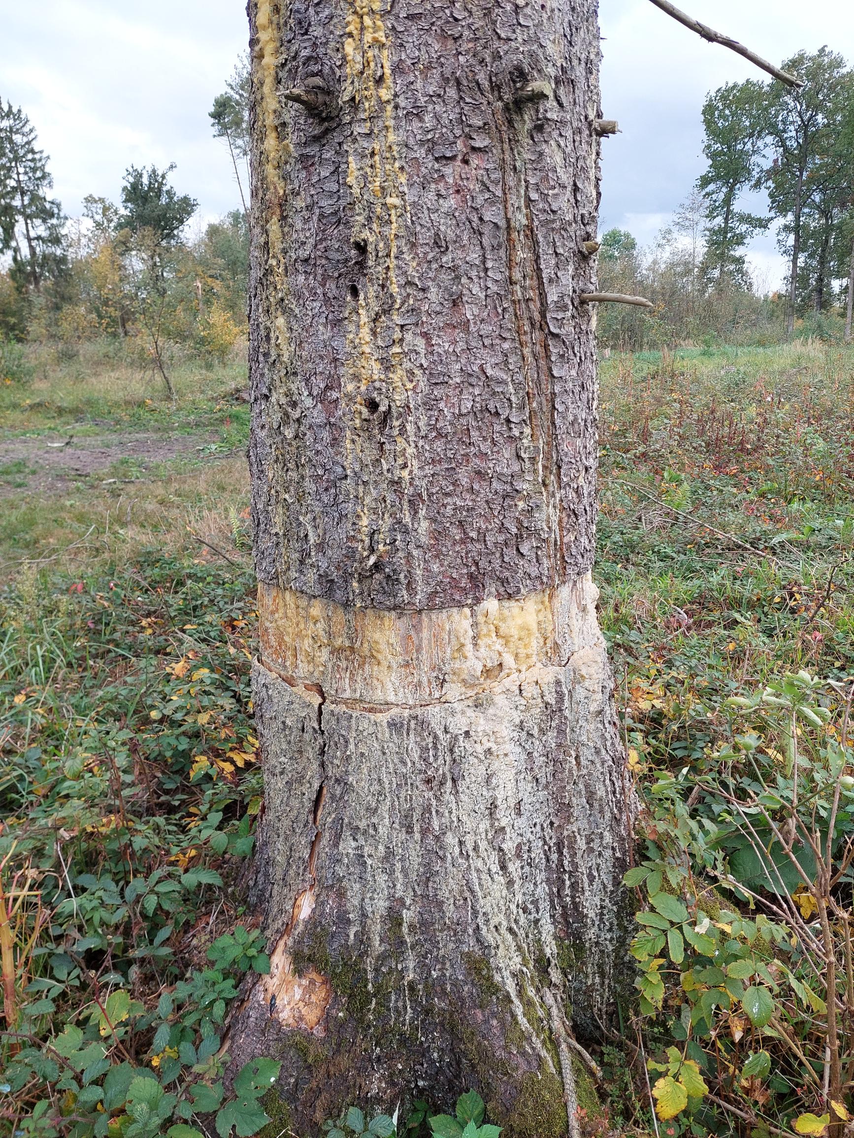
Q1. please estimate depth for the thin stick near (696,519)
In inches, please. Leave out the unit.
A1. 148.6

